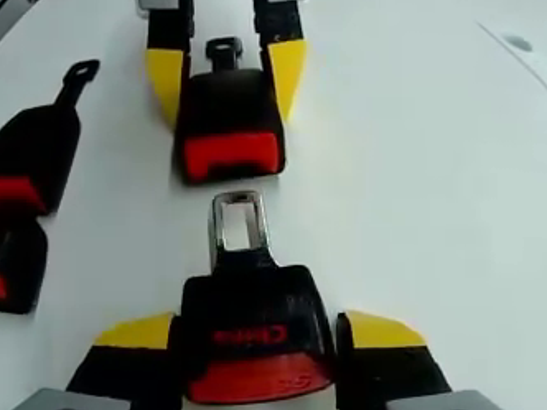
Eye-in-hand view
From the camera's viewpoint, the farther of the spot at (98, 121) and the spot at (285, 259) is the spot at (98, 121).
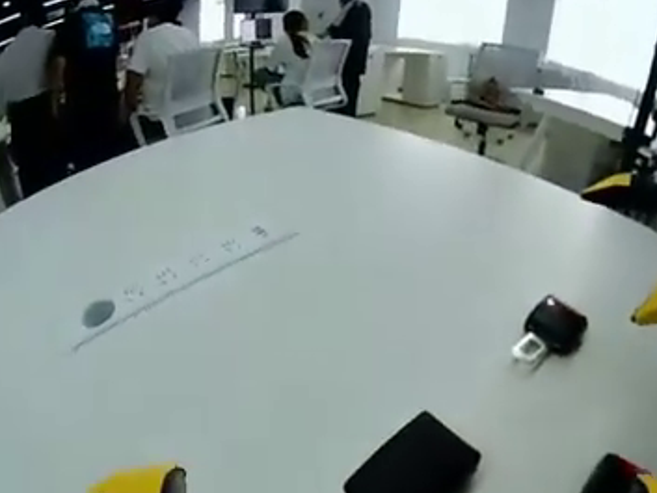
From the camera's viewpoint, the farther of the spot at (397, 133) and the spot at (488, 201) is the spot at (397, 133).
